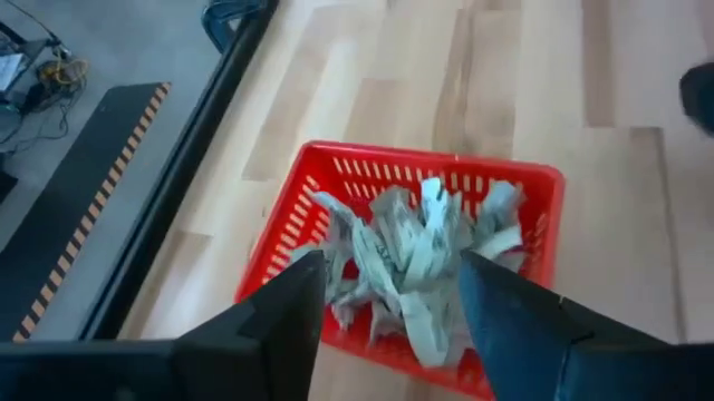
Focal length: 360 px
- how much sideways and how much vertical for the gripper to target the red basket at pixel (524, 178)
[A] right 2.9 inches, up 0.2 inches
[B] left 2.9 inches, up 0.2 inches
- [A] right 2.9 inches, up 0.2 inches
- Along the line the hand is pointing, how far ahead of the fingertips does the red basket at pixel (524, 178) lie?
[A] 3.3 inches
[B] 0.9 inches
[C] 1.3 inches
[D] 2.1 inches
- [A] 3.3 inches
